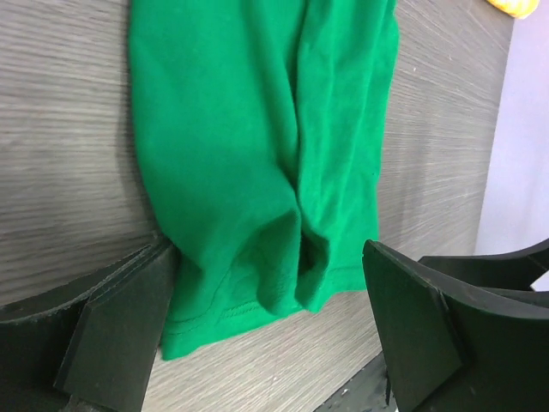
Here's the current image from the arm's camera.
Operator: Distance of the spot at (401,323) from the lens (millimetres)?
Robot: About 105 millimetres.
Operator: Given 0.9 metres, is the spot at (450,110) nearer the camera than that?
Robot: Yep.
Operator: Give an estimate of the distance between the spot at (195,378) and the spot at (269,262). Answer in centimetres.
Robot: About 7.8 centimetres.
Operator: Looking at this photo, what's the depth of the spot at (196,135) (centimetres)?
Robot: About 14.2 centimetres.
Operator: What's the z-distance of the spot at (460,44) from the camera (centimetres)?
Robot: About 38.3 centimetres.
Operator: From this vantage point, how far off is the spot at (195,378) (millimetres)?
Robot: About 177 millimetres.
